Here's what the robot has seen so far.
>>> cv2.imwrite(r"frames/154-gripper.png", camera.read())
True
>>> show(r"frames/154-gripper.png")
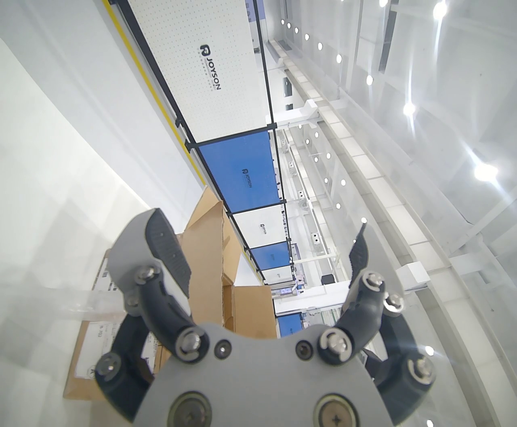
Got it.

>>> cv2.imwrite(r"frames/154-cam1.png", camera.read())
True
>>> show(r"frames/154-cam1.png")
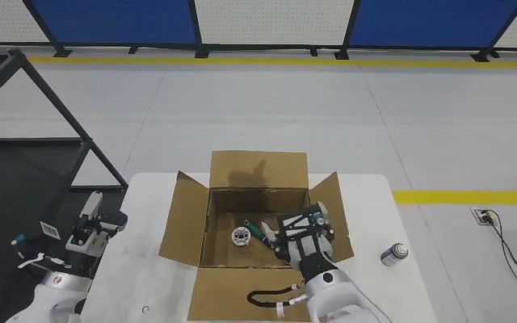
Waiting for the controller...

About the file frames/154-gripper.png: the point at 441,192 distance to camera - 4.03 meters
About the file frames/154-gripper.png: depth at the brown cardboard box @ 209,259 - 0.26 meters
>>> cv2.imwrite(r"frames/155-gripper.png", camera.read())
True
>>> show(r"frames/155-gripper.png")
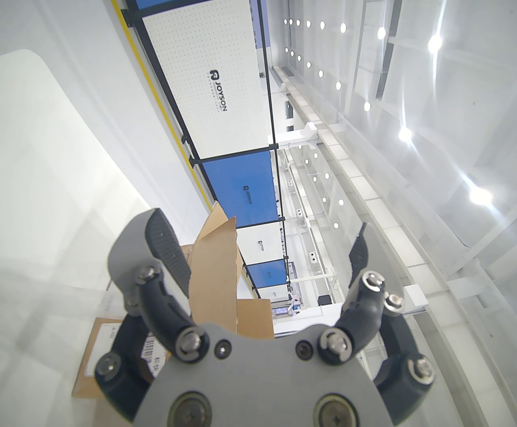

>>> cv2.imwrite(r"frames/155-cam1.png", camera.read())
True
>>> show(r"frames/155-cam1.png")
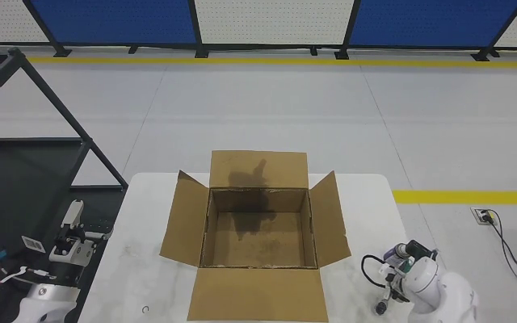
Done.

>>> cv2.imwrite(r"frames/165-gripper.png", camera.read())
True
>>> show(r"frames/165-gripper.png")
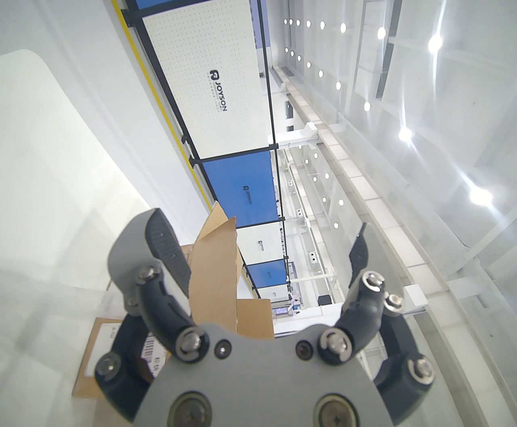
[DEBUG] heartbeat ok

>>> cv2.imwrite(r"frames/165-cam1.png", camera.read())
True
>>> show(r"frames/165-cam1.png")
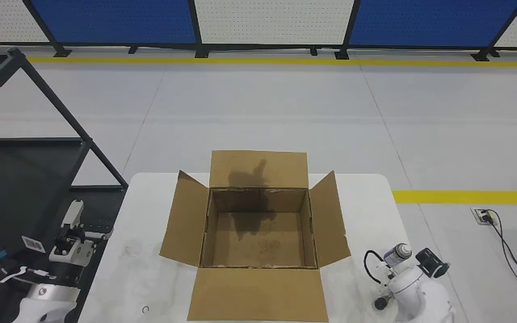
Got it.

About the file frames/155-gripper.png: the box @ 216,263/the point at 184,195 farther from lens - The point at 184,195
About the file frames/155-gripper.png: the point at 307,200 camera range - 7.77 meters
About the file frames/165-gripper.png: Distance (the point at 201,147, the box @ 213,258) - 2.33 meters
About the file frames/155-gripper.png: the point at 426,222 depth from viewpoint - 4.42 meters
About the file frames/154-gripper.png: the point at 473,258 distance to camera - 3.82 meters
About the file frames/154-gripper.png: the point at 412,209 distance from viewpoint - 4.76 meters
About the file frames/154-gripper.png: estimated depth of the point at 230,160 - 2.61 meters
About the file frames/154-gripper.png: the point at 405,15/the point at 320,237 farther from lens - The point at 320,237
